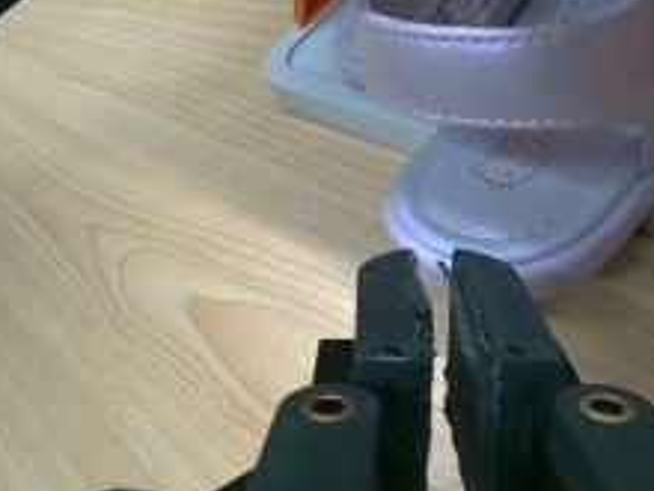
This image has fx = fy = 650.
What distance is the sandal at (578, 96) from the camera at? (Unit: millimeters) Answer: The camera is separated from the sandal at (578, 96) by 119 mm.
Tell me the distance between the camera and the surface at (144, 108). (Unit: millimeters) Answer: The surface at (144, 108) sits 289 mm from the camera.
In this image, which is closer: the surface at (147, 236) or the surface at (613, 310)? Answer: Comparing how far the surface at (147, 236) and the surface at (613, 310) are from the camera, the nearer is the surface at (613, 310).
Which has the lower depth value, the surface at (307, 224) or the surface at (209, 424)? Answer: Between the surface at (307, 224) and the surface at (209, 424), the one that comes first in depth is the surface at (209, 424).
distance camera the surface at (554, 239)
(Unit: millimeters) Answer: Relative to the camera, the surface at (554, 239) sits at a depth of 124 mm.
How far away does the surface at (352, 435) sit from the point where this was shot? (Unit: millimeters) Answer: The surface at (352, 435) has a depth from the camera of 65 mm.
how far is the surface at (209, 424) from the sandal at (578, 96) in real life
(Unit: millimeters) Answer: Measured point to point, the sandal at (578, 96) and the surface at (209, 424) are 118 mm apart.
